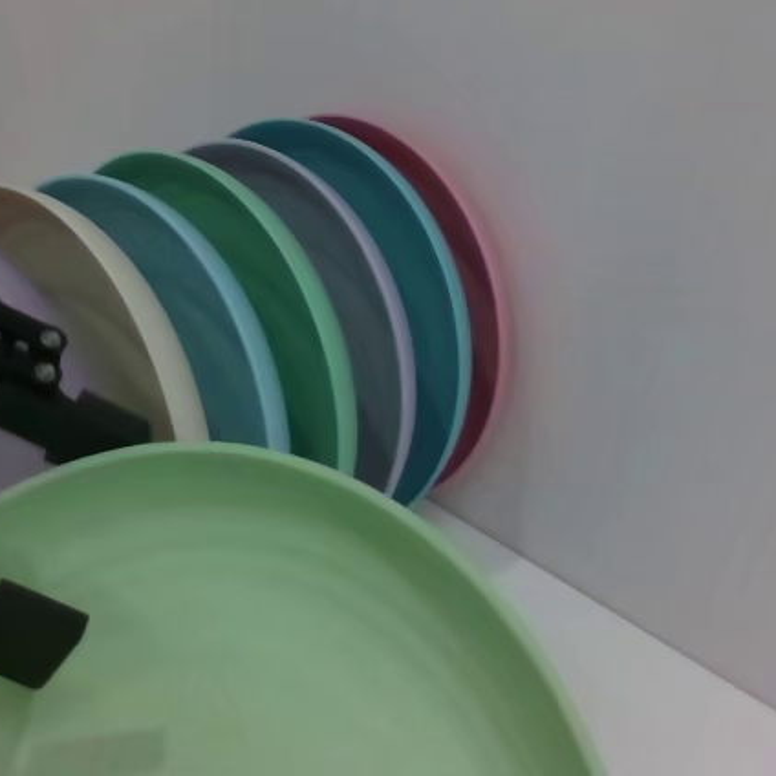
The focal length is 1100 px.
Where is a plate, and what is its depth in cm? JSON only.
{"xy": [273, 268], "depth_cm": 41.6}
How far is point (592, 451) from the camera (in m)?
0.485
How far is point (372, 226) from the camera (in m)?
0.474
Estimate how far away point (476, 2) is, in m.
0.449
